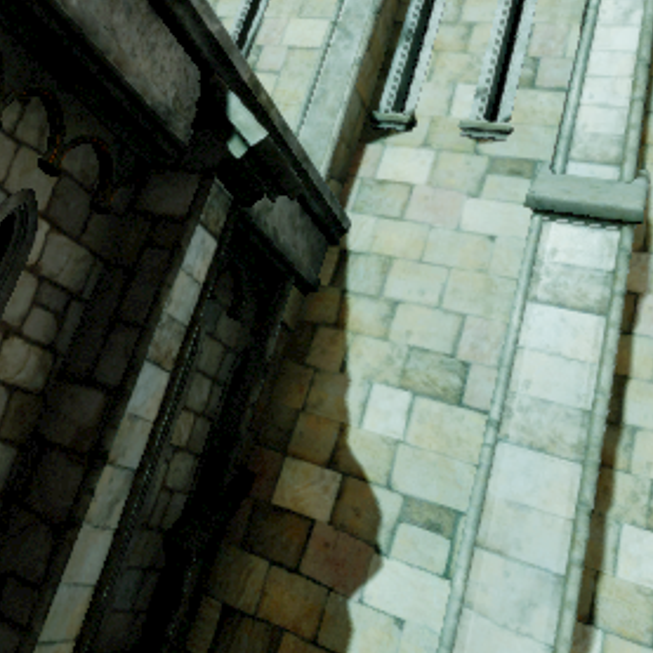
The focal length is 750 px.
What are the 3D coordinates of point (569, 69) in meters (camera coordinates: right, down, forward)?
(2.41, -2.59, 7.51)

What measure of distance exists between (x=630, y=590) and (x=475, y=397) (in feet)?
5.39

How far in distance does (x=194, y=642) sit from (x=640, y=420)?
3912mm

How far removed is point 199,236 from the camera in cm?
483

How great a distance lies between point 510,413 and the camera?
612cm

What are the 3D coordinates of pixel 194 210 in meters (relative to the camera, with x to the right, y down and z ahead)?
(-0.84, -0.74, 4.68)

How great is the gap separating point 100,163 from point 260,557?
375 cm

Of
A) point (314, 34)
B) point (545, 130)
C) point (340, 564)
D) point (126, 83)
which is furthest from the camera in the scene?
point (314, 34)

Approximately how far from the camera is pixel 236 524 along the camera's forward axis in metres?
6.89

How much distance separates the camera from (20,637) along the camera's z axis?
4137mm

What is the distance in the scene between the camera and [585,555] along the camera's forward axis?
6.15 meters

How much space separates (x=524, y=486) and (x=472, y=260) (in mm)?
2115

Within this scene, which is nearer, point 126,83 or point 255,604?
point 126,83

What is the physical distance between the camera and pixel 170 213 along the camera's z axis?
4.68 meters

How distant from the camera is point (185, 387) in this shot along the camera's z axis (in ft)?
19.7

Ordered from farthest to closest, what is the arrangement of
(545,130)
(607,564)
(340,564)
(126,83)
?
(545,130) → (340,564) → (607,564) → (126,83)

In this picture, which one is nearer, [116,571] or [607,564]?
[116,571]

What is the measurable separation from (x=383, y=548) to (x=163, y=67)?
163 inches

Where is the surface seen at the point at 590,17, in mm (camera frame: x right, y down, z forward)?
(2544, -3003, 7202)

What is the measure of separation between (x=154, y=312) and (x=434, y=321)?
3.21 metres

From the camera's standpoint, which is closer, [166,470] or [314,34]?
[166,470]

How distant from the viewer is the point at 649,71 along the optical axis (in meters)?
7.02

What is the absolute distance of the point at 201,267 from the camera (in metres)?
4.95
